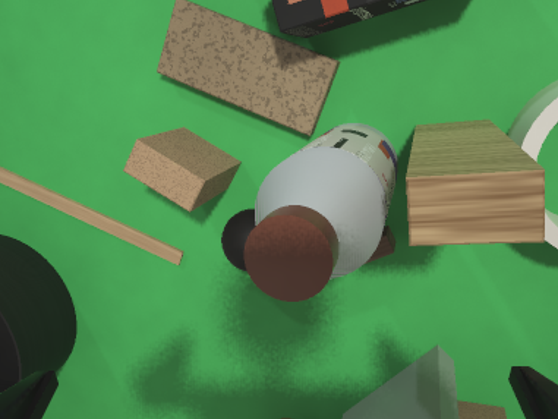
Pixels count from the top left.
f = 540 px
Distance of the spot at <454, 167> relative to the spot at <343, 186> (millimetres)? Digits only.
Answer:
43
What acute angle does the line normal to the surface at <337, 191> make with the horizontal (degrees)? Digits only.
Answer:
23
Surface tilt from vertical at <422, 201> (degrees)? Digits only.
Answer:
90
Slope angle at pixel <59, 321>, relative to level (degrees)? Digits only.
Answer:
88
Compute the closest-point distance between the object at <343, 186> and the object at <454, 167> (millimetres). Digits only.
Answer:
12
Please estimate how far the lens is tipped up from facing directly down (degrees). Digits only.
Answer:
21
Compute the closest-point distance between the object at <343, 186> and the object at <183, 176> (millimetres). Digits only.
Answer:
45
